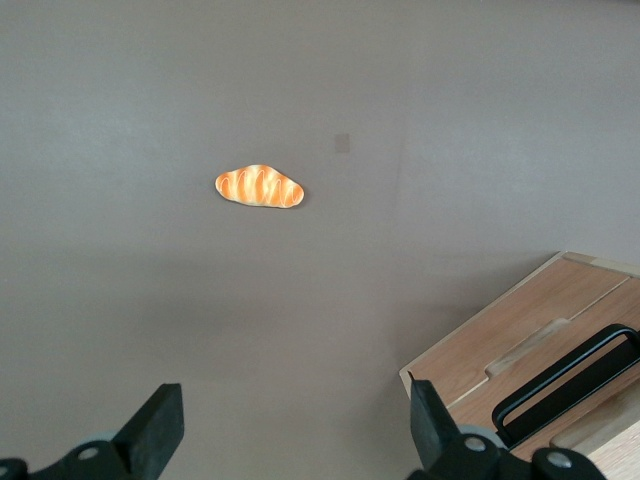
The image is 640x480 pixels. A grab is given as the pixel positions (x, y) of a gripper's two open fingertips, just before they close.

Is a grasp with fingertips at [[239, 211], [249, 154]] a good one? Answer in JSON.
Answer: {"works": true}

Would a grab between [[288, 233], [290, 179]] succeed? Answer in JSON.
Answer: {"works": false, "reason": "off_balance"}

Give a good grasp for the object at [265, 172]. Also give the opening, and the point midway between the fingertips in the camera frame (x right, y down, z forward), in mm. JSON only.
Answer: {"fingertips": [[261, 158], [261, 213]], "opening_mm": 85, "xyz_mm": [-97, -94, 615]}

